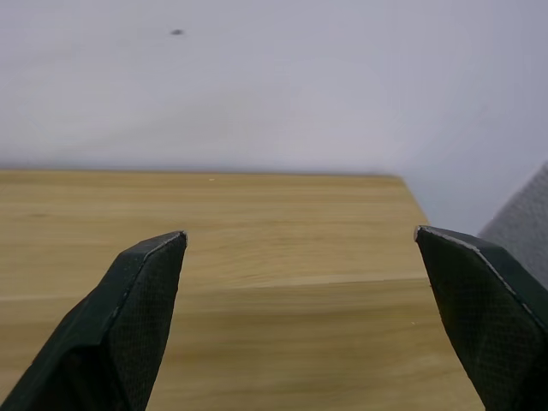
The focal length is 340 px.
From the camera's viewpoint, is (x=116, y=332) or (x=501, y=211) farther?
(x=501, y=211)

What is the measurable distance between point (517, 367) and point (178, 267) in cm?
8.0

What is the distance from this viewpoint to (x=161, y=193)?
0.788 ft

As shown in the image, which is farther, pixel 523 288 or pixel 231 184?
pixel 231 184

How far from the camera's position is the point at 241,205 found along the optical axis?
0.810 feet

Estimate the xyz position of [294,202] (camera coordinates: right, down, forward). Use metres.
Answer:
(0.016, -0.002, 0.258)

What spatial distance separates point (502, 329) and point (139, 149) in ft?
0.744

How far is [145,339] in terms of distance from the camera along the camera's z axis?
0.227 ft

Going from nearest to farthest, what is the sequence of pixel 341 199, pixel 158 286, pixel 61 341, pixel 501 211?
pixel 61 341, pixel 158 286, pixel 341 199, pixel 501 211

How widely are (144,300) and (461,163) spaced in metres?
0.299

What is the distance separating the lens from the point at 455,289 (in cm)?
8.1

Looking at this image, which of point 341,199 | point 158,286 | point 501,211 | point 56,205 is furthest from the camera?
point 501,211

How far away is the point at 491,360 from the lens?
67 millimetres

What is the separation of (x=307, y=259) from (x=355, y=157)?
9.5 cm

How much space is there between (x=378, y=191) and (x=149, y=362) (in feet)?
0.817

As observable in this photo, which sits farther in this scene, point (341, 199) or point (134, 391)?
point (341, 199)

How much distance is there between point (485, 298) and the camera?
0.229 ft

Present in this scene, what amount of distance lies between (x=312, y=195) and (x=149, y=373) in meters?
0.209

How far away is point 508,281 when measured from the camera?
6.5 cm

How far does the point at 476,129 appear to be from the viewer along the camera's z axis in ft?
0.875

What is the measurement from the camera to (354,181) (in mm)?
290

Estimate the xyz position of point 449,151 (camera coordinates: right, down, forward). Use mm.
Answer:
(147, -45, 279)

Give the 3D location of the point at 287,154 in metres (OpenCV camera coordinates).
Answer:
(0.010, -0.038, 0.254)
